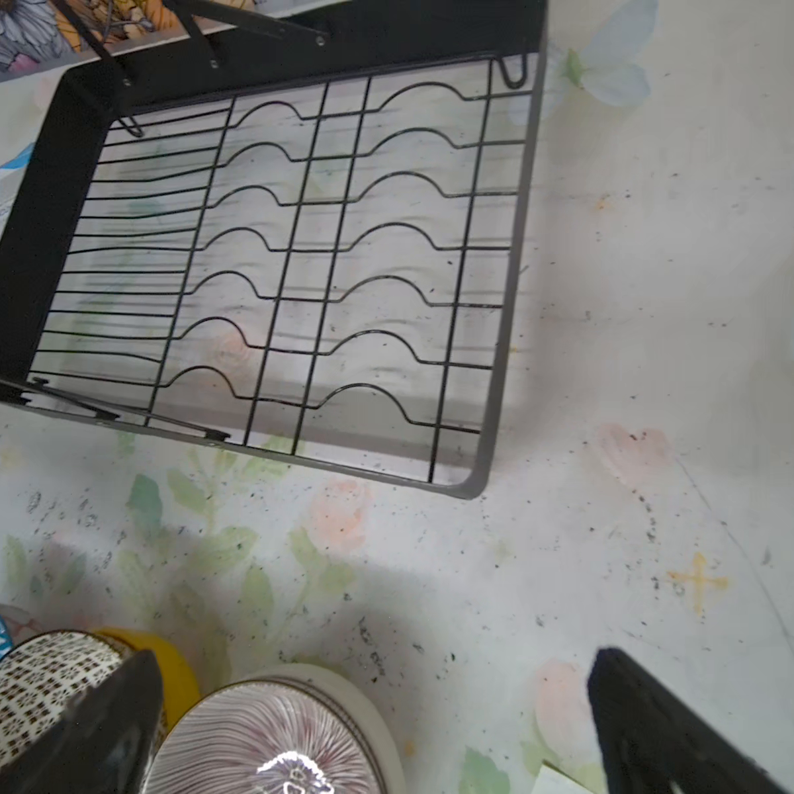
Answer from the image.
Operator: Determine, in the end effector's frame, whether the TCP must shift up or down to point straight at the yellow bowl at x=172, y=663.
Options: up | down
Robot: down
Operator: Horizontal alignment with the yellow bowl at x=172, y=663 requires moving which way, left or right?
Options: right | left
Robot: left
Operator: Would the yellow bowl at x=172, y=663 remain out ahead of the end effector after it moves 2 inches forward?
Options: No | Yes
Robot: Yes
